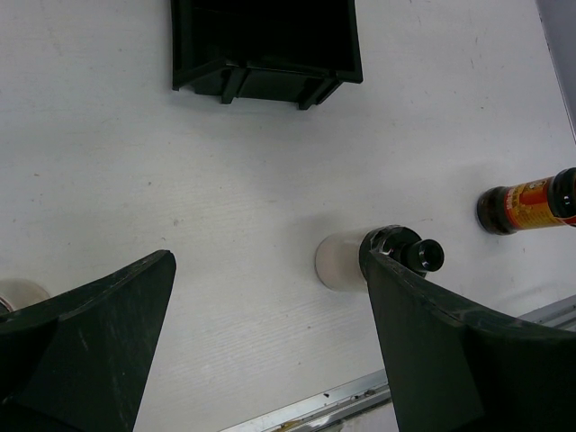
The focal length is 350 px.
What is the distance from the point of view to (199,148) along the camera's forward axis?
0.36 m

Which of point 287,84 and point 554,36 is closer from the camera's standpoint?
point 287,84

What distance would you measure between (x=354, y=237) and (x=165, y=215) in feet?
0.60

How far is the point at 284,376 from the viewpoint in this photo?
360 mm

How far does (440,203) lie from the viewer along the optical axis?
461 mm

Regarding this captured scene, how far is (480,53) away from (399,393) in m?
0.58

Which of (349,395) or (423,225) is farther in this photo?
(423,225)

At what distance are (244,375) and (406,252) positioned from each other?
198 mm

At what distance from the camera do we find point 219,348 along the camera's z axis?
1.123 feet

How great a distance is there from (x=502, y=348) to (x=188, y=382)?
1.067ft

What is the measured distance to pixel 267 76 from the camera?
1.084ft

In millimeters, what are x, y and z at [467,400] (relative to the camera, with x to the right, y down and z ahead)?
(37, 36, 69)

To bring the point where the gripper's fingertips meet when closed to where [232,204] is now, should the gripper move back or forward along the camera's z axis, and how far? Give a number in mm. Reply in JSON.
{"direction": "forward", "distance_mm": 218}

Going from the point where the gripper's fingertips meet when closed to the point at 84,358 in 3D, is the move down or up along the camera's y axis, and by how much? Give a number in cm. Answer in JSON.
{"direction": "down", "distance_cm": 1.7}

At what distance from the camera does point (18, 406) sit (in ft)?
0.22

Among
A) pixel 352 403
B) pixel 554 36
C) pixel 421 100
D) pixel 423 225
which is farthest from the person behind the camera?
pixel 554 36

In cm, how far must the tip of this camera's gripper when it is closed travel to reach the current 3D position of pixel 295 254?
23.5

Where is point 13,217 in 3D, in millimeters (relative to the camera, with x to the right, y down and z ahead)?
(-230, -2, 300)

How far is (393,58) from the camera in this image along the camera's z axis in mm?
470

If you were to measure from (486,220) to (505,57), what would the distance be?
0.922 feet

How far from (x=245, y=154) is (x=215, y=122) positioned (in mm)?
45

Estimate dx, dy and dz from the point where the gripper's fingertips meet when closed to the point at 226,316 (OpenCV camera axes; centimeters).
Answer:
(-4.9, 7.9, 20.0)

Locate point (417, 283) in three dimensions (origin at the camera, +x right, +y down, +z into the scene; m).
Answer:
(0.041, 0.019, 0.106)

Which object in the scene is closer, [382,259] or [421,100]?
[382,259]

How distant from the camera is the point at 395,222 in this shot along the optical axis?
0.43 metres

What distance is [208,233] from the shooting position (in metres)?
0.35

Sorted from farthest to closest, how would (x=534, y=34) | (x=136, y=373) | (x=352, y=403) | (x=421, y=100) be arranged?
(x=534, y=34) → (x=421, y=100) → (x=352, y=403) → (x=136, y=373)
